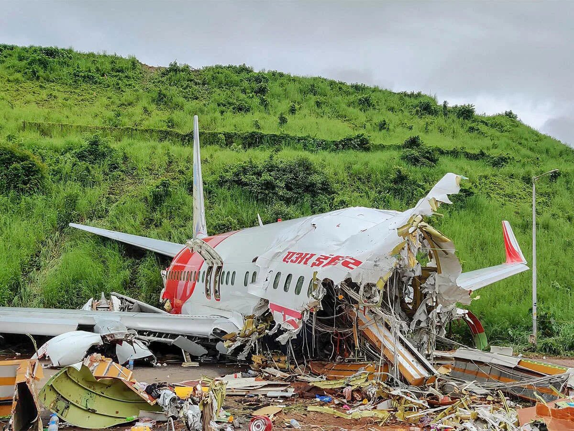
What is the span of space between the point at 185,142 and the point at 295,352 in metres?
27.8

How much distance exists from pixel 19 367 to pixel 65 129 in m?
32.2

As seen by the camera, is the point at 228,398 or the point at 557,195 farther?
the point at 557,195

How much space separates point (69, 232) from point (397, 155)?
21.0 m

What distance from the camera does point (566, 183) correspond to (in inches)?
1371

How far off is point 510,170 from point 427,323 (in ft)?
94.2

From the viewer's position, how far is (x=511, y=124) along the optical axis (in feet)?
161

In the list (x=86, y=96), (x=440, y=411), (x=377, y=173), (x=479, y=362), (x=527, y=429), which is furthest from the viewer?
(x=86, y=96)

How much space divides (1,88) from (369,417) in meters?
45.1

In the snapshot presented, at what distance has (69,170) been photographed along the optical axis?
29.0 metres

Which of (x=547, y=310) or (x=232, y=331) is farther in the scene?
(x=547, y=310)

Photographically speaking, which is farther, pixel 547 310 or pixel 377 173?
pixel 377 173

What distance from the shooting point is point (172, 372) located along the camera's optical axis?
12.2m

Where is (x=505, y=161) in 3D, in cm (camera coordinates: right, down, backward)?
(1570, -390, -3694)

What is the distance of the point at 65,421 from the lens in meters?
7.19

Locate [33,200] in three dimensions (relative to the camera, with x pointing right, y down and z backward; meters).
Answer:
(-12.85, -0.76, -26.12)

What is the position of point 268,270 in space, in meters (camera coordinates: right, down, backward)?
(-0.42, 1.22, -11.50)

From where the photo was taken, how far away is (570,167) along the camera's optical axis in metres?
37.4

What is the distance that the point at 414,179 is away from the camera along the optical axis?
101 feet

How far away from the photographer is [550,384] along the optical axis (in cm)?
920

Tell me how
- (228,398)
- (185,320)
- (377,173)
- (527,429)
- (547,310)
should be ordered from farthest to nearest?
(377,173)
(547,310)
(185,320)
(228,398)
(527,429)

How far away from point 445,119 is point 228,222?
96.0 feet

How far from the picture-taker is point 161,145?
1355 inches
